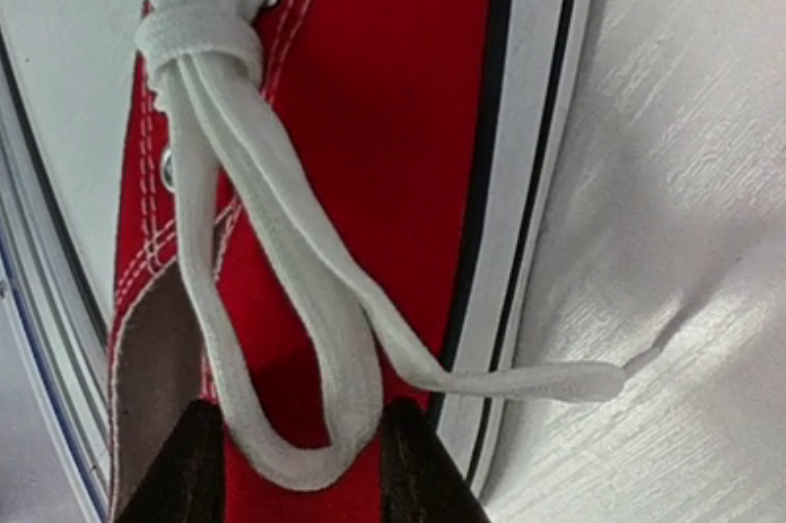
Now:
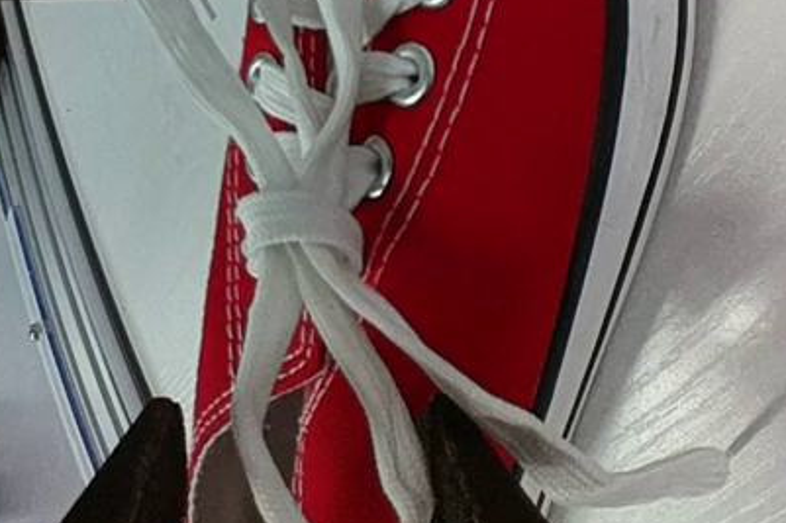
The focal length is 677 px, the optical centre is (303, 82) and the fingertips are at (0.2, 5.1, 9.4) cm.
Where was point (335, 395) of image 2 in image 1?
[242, 233]
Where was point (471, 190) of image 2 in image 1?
out of view
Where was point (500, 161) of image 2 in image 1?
out of view
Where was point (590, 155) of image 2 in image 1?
out of view
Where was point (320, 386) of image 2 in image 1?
[226, 223]
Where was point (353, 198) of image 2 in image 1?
[251, 9]
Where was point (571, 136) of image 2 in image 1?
out of view
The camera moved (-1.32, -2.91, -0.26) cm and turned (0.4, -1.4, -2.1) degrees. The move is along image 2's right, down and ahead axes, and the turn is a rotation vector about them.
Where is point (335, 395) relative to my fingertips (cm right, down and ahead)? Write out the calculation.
Match in image 1: (242, 233)
Lens distortion: too large to triangulate
Depth by eye: about 10.3 cm
Right of the camera: about 0.5 cm
Down from the camera: about 5.1 cm
Offset = (right, down, depth) - fingertips = (0.5, 5.1, 10.3) - (0.2, 5.1, 9.4) = (0.3, 0.0, 0.9) cm
Between the fingers? maybe
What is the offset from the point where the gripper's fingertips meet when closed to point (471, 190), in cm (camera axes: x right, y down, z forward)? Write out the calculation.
Match in image 1: out of view, so can't triangulate
Depth by eye: about 9.6 cm
Right of the camera = (x - centre x) * depth / focal length = (471 - 303) * 9.6 / 677 = 2.4 cm
Down from the camera = (y - centre y) * depth / focal length = (190 - 82) * 9.6 / 677 = 1.5 cm
Offset = (right, down, depth) - fingertips = (2.4, 1.5, 9.6) - (0.2, 5.1, 9.4) = (2.2, -3.6, 0.2) cm
Between the fingers? no
